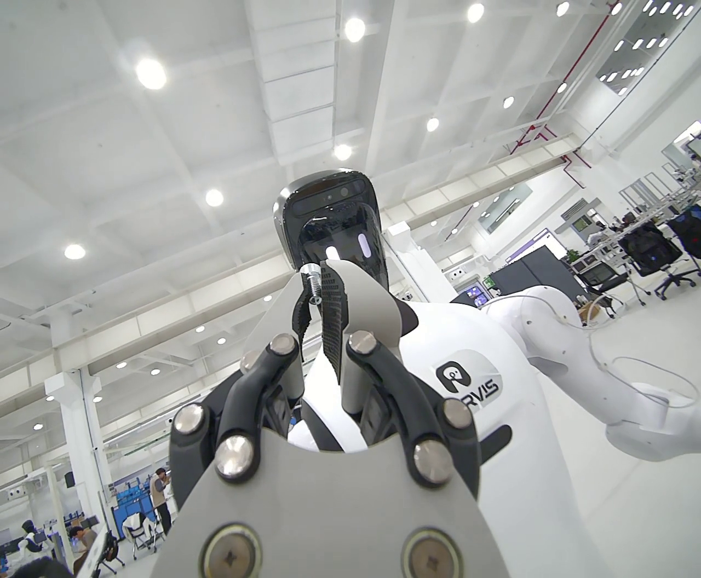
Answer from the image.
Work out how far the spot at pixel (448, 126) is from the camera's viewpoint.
16.0 feet.
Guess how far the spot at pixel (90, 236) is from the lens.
12.0 feet.
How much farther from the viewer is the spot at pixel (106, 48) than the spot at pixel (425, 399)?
7.0 feet.
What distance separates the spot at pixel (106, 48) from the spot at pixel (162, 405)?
21.7 feet.
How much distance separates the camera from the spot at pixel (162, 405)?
19.7 feet.
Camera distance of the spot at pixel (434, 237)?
23.3 feet.
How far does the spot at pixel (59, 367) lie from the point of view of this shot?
14.2 feet.
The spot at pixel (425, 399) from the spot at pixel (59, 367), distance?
21.5 feet.
